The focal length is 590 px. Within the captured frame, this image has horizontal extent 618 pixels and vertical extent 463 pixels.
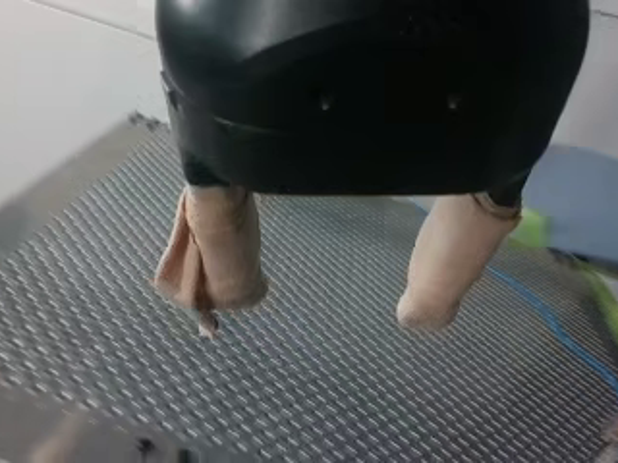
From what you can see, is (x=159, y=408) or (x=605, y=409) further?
(x=605, y=409)

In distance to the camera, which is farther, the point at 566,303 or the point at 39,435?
the point at 566,303

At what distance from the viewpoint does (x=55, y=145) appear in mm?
1511

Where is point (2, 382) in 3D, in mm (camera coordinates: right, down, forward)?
(-230, 114, 438)

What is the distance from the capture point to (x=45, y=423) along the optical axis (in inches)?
16.51

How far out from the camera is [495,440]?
21.93 inches

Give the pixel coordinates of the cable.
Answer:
(557, 323)

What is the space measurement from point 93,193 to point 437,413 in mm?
475

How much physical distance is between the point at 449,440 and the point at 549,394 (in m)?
0.18

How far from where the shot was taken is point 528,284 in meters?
0.90

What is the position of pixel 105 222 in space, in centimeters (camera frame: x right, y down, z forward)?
(-23.4, -1.0, 67.6)

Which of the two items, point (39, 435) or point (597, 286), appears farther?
point (597, 286)

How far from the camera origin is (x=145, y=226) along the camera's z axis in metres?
0.70

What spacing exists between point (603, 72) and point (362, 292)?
107.0 centimetres

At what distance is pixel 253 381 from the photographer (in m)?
0.53

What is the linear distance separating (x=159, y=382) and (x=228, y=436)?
7.7 cm

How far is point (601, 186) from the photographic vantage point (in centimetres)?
130.6

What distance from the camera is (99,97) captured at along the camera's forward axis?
1441mm
